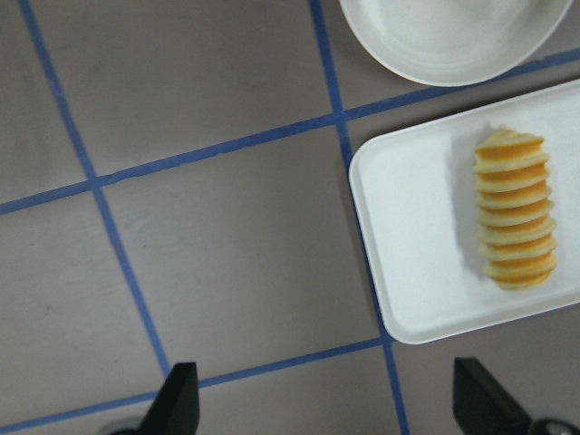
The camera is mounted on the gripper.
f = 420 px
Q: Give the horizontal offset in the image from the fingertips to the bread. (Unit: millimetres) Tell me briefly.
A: Roughly 177 mm to the right.
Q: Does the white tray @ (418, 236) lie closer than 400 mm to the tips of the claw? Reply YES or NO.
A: YES
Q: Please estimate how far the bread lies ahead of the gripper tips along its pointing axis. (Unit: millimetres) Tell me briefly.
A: Roughly 207 mm.
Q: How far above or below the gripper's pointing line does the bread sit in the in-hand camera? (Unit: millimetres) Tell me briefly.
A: Roughly 43 mm up.
